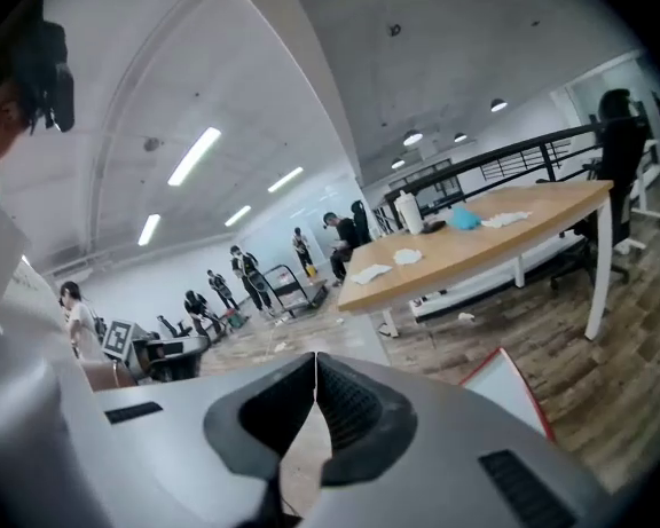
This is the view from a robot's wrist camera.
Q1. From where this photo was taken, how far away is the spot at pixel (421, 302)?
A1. Approx. 4.3 feet

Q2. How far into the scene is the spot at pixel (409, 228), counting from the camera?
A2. Approx. 2.7 feet

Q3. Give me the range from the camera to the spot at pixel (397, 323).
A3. Approx. 4.7 feet

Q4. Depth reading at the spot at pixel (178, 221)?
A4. Approx. 13.9 feet

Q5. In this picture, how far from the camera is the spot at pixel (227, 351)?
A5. Approx. 7.9 feet

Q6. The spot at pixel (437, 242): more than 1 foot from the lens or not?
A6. Yep

